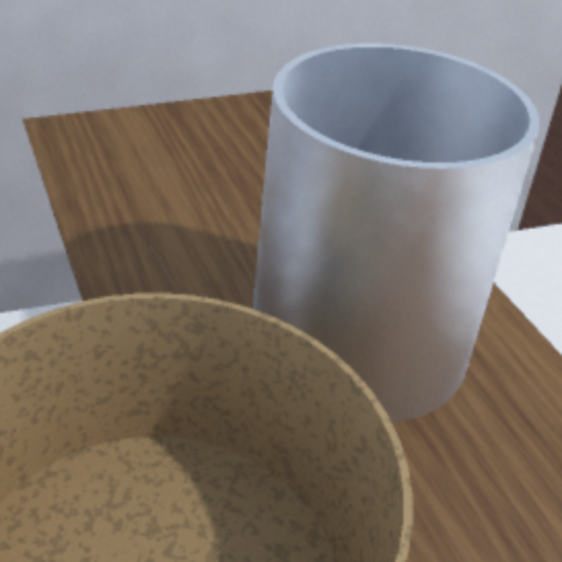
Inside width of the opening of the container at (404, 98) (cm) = 9.7
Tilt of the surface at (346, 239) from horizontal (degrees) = 90
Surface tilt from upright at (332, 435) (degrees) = 7
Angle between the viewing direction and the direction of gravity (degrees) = 51
